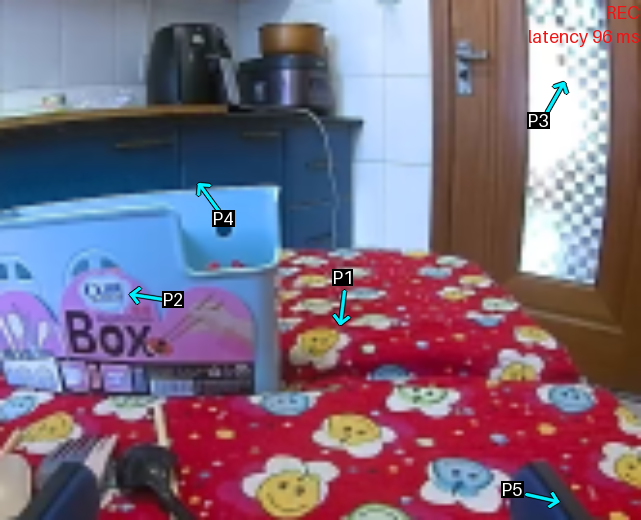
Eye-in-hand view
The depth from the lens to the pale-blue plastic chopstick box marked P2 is 0.25 m.
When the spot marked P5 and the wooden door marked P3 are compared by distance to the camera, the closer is the spot marked P5.
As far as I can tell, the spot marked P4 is 1.13 m from the camera.
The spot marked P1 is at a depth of 0.36 m.
